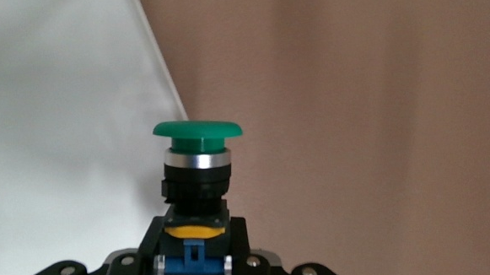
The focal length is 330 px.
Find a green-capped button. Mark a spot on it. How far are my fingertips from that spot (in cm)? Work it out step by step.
Where the fingertips would meet: pixel (200, 238), depth: about 16.4 cm
Green-capped button: pixel (192, 137), depth: about 13.6 cm
Ahead = object depth - fingertip depth = 13.6 - 16.4 = -2.8 cm
Right of the fingertips: about -0.1 cm
Down from the fingertips: about -5.2 cm
Straight-line distance = sqrt(ahead^2 + right^2 + down^2) = sqrt((-2.8)^2 + (-0.1)^2 + (-5.2)^2) = 5.9 cm
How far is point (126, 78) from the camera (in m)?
0.247
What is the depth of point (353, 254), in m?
0.315
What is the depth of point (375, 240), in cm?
31.9
